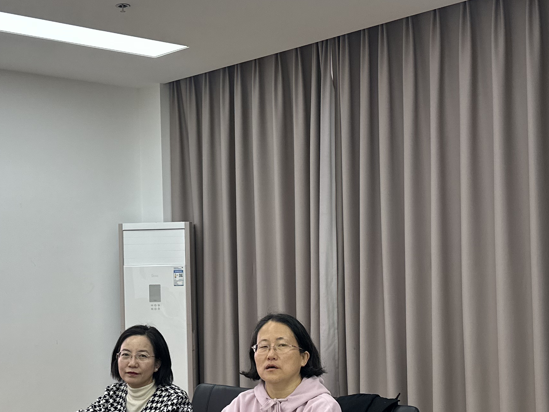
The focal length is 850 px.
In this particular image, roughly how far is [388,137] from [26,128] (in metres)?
2.31

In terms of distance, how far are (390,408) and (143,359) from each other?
1025mm

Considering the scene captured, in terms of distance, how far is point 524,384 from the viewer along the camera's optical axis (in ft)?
13.3

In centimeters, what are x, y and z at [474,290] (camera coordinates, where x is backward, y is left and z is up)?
(-420, -96, -41)

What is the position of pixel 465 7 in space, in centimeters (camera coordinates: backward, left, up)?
(-428, -91, 95)

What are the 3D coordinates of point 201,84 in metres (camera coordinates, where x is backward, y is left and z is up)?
(-5.58, 0.48, 0.78)

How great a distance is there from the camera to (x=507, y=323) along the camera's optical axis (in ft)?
13.3

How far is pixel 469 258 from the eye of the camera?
4208 millimetres

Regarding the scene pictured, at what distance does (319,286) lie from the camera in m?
4.88

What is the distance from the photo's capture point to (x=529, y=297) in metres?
4.06

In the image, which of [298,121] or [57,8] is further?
[298,121]

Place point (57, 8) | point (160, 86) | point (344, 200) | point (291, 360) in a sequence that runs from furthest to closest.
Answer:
point (160, 86)
point (344, 200)
point (57, 8)
point (291, 360)

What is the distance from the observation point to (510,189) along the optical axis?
13.6 feet

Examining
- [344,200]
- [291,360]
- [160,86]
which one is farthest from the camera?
[160,86]

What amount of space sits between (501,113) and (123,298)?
9.04 ft

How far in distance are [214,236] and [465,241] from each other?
184 cm

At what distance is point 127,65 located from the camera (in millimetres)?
5125

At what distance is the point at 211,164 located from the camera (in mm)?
5548

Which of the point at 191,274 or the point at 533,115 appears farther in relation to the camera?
the point at 191,274

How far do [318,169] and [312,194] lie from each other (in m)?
0.15

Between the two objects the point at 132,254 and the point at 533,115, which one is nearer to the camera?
the point at 533,115

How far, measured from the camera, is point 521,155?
4138 mm

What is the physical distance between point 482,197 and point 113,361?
2.04m
